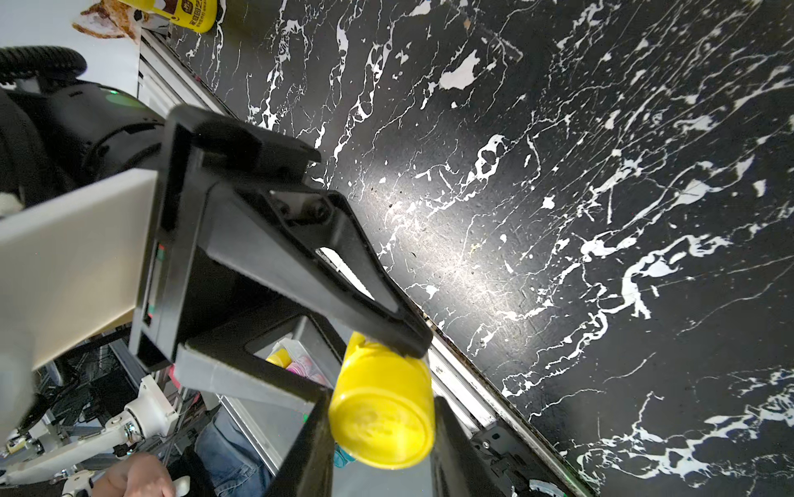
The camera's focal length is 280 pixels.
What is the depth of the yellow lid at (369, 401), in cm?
7.7
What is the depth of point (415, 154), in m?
0.316
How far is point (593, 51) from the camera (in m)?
0.228
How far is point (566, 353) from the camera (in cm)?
29.1
